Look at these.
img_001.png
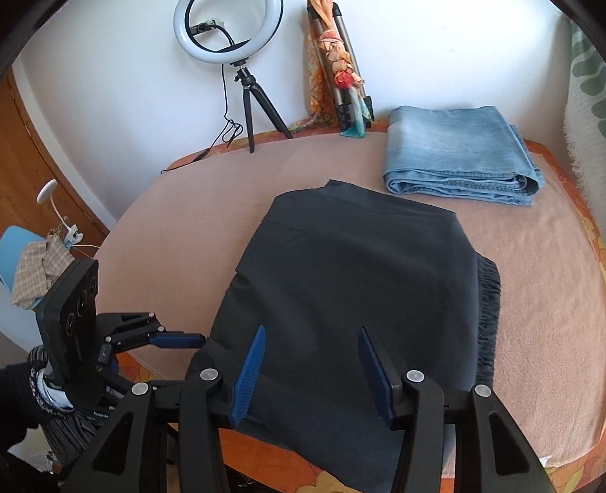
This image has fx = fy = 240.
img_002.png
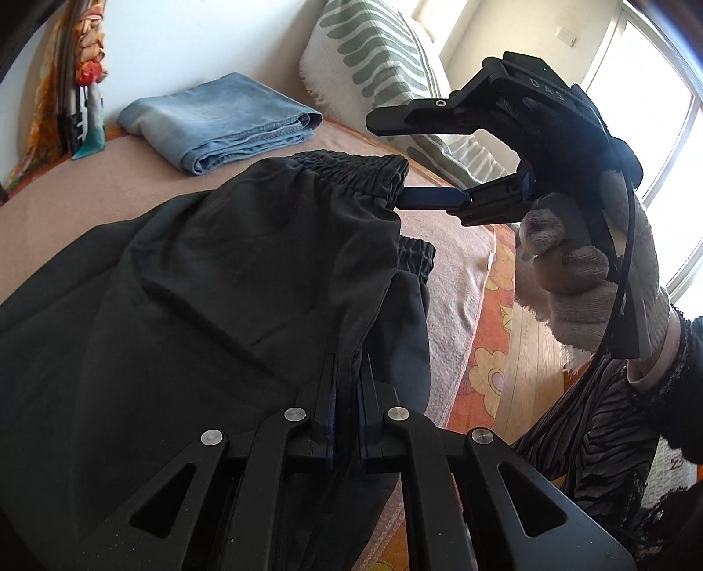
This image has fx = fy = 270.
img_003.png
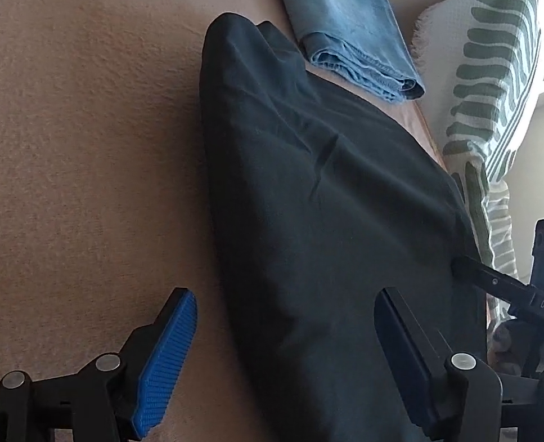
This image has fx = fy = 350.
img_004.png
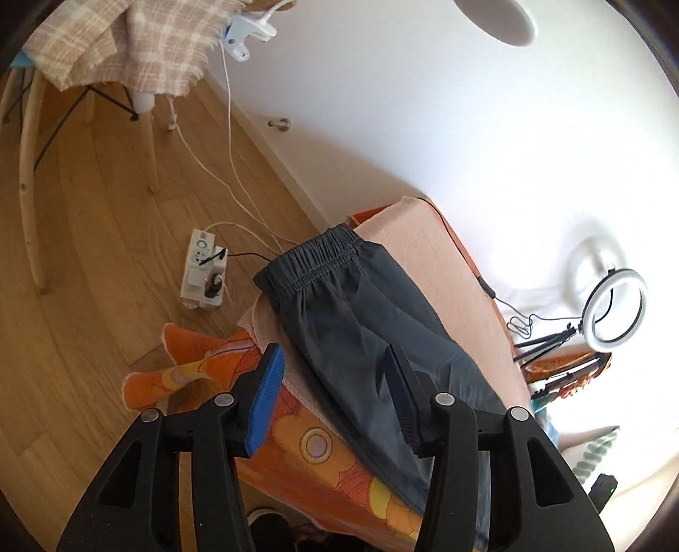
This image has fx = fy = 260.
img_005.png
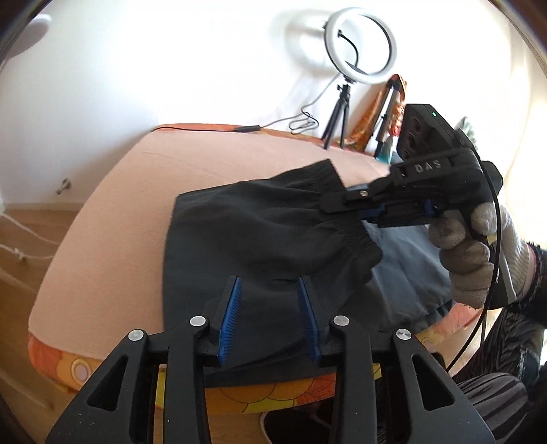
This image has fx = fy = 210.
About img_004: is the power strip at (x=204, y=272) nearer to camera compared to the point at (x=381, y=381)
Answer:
no
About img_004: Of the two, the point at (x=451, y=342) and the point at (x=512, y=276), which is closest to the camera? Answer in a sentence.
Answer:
For the point at (x=451, y=342) versus the point at (x=512, y=276), closer to the camera is the point at (x=451, y=342).
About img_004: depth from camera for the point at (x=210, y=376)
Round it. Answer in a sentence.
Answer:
The point at (x=210, y=376) is at a depth of 13 centimetres.
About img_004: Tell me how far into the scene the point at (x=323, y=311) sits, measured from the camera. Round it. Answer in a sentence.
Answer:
The distance from the camera to the point at (x=323, y=311) is 17 centimetres.
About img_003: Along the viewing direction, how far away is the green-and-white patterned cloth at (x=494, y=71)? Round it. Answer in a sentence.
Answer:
The depth of the green-and-white patterned cloth at (x=494, y=71) is 54 centimetres.
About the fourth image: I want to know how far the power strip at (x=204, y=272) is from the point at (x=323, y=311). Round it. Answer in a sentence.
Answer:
The distance separating the power strip at (x=204, y=272) and the point at (x=323, y=311) is roughly 39 centimetres.
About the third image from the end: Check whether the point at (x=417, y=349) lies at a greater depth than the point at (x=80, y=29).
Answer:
no
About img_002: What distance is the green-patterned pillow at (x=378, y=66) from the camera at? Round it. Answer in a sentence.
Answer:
Seen from the camera, the green-patterned pillow at (x=378, y=66) lies at a depth of 45 centimetres.
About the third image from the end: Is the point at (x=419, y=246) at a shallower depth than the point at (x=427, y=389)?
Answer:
no
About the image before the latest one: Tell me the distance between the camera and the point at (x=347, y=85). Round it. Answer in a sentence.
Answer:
The z-distance from the camera to the point at (x=347, y=85) is 60 centimetres.
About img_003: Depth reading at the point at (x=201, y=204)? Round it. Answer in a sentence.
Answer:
The distance from the camera to the point at (x=201, y=204) is 15 centimetres.
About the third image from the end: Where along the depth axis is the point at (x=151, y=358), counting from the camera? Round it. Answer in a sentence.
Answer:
The camera is separated from the point at (x=151, y=358) by 8 centimetres.
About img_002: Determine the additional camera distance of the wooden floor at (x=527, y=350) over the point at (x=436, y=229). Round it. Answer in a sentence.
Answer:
Taking the point at (x=436, y=229) as the reference, the wooden floor at (x=527, y=350) is farther away by 48 centimetres.
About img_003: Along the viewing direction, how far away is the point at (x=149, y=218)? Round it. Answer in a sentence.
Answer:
The photo places the point at (x=149, y=218) at a depth of 13 centimetres.
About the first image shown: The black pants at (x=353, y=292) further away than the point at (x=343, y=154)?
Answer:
no
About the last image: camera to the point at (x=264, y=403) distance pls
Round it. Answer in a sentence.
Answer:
The depth at the point at (x=264, y=403) is 12 centimetres.
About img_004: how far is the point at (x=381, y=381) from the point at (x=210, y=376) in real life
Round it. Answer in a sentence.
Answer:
The point at (x=381, y=381) lies at a distance from the point at (x=210, y=376) of about 11 centimetres.
